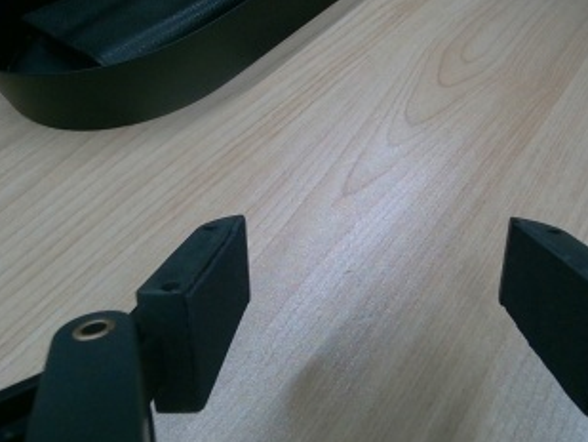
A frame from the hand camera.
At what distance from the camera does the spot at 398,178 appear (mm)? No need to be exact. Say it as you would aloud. one hundred fifty-seven millimetres
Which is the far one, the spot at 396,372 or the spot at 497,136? the spot at 497,136
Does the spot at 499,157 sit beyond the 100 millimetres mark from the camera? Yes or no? yes
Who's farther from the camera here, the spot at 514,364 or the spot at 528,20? the spot at 528,20
